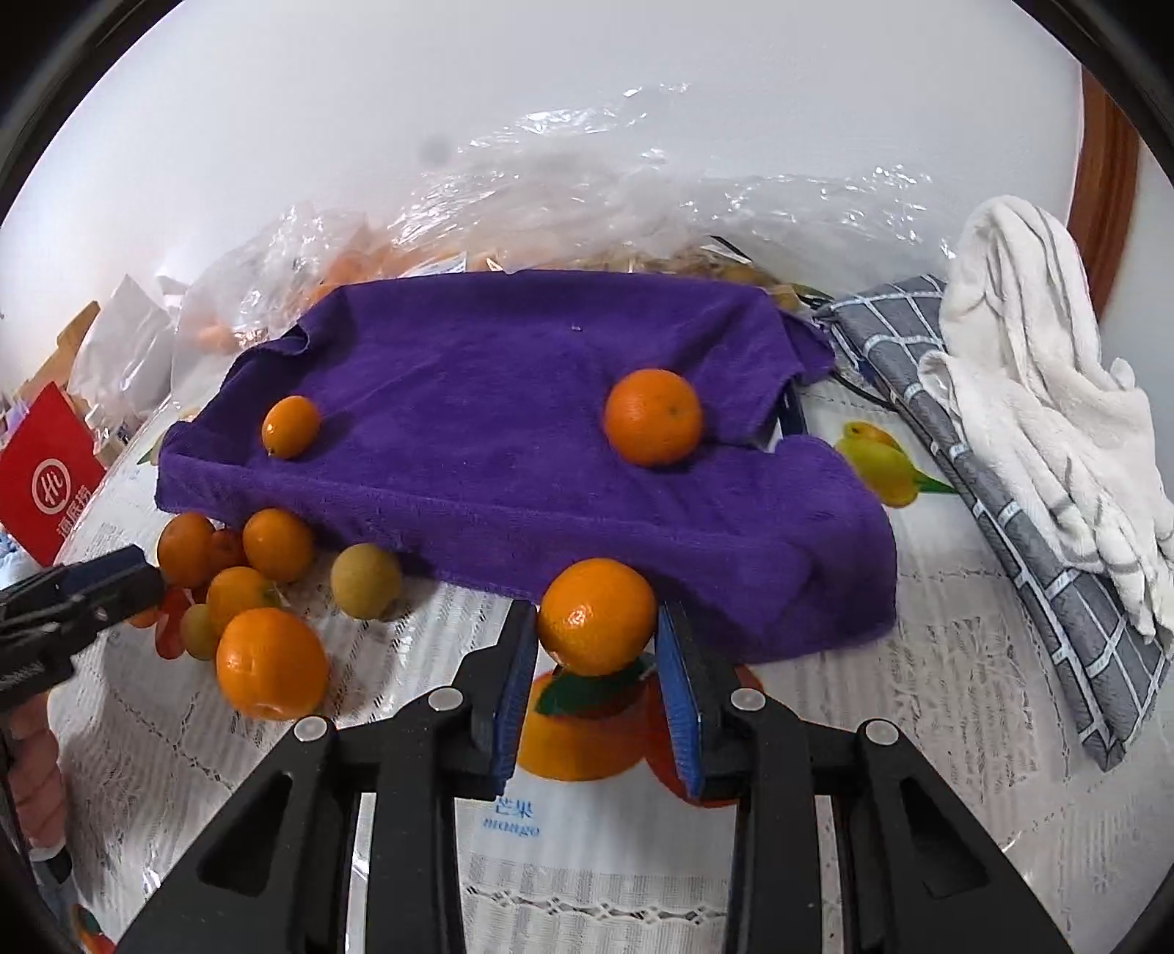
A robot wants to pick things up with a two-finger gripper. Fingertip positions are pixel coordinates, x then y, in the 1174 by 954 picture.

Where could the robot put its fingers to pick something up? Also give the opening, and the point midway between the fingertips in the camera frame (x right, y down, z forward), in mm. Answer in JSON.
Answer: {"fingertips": [[262, 470], [333, 413]], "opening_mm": 53, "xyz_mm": [-167, -32, 211]}

